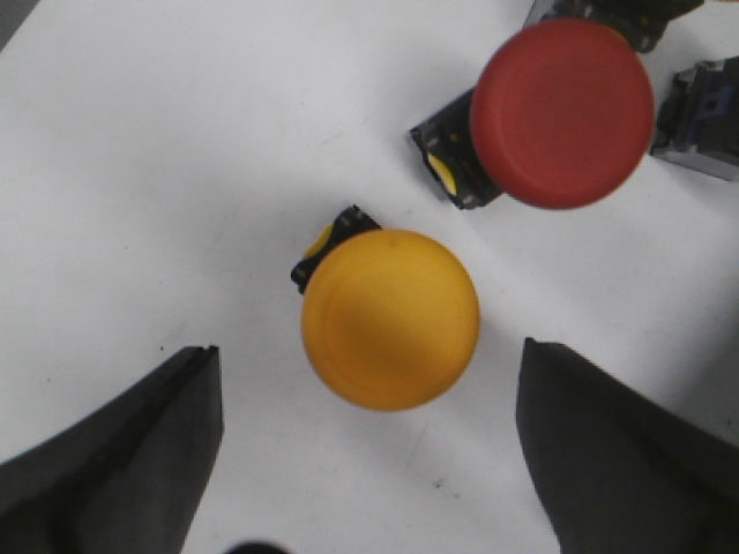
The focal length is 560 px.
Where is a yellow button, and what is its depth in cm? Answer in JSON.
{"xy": [390, 319], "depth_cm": 11.8}
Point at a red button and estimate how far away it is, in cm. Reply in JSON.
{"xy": [561, 110], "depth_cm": 11.8}
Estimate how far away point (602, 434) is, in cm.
8.8
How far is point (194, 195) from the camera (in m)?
0.187
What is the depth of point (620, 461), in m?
0.082
